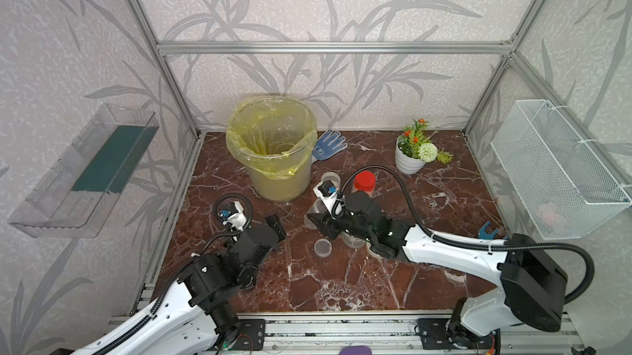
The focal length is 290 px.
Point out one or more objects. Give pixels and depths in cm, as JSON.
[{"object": "blue dotted work glove", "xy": [330, 142], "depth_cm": 118.5}, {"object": "white pot artificial flowers", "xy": [413, 149], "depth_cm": 98.6}, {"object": "aluminium base rail", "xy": [286, 333], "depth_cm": 76.7}, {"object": "mesh trash bin yellow bag", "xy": [275, 138], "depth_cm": 101.9}]
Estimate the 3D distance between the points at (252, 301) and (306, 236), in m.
0.245
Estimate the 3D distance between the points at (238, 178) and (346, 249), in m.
0.481
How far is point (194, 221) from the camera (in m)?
0.968
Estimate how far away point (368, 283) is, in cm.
84.2
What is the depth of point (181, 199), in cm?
104.7
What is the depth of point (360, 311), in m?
0.796
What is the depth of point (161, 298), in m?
0.477
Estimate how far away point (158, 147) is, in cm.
101.9
